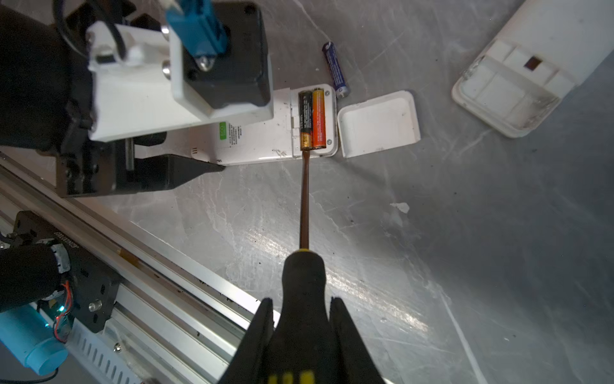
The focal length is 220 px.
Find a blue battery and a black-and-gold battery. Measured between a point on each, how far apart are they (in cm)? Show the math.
Blue battery: at (342, 91), depth ≈ 16.9 cm
Black-and-gold battery: at (305, 96), depth ≈ 16.9 cm
Difference across the image ≈ 2.9 cm
Depth difference = 16.9 - 16.9 = 0.0 cm
Straight-line distance = √(difference across the image² + depth difference²) = √(2.9² + 0.0²) = 2.9 cm
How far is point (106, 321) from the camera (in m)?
0.248
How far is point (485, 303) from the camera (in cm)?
14.7
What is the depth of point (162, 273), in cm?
24.0
